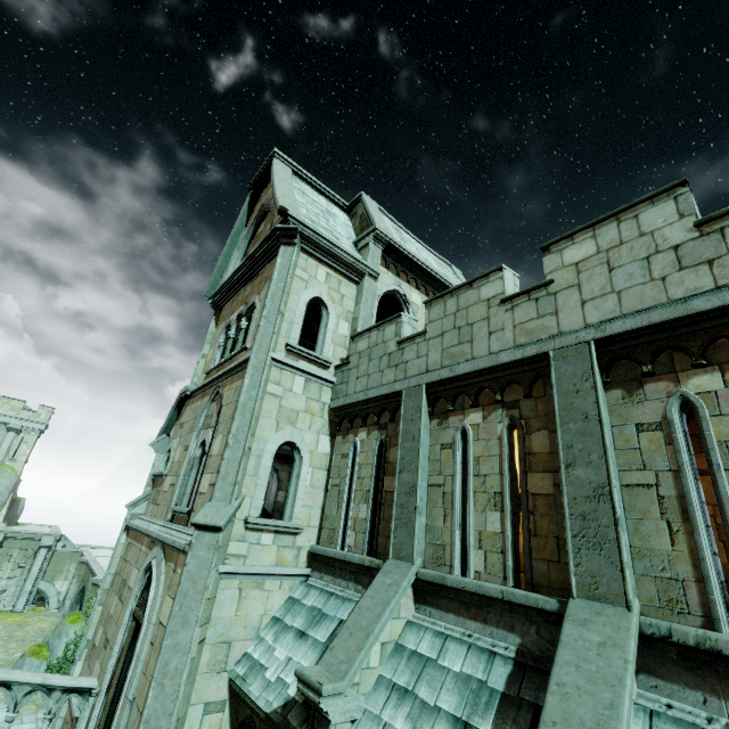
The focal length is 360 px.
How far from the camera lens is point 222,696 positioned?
703cm

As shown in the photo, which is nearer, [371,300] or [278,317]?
[278,317]

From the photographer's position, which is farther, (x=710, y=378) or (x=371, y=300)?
(x=371, y=300)

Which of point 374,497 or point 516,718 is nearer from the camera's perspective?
point 516,718

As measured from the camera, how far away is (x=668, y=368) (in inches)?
186

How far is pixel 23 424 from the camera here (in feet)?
112

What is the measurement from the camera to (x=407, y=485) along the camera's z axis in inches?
277

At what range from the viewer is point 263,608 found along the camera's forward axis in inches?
311

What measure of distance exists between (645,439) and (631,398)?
0.57m

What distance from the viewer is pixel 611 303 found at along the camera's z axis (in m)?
5.35

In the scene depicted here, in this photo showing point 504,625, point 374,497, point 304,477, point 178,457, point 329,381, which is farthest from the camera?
point 178,457

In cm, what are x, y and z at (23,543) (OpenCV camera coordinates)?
(-2994, 1574, 3198)

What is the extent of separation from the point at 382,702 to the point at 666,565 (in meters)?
4.14

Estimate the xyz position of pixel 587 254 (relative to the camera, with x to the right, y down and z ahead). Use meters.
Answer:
(3.61, -1.78, 5.91)

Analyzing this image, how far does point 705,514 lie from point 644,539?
0.69 metres

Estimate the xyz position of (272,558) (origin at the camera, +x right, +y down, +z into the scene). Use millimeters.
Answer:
(-2081, 4408, 8273)

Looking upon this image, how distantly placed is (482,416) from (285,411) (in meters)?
5.00

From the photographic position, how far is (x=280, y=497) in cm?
1628

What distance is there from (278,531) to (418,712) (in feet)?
15.3

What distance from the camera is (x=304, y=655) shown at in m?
6.55

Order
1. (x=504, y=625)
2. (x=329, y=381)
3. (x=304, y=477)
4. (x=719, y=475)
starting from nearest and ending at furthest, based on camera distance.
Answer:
1. (x=719, y=475)
2. (x=504, y=625)
3. (x=304, y=477)
4. (x=329, y=381)

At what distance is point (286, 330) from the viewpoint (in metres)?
9.98

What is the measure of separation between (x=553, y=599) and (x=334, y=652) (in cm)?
328
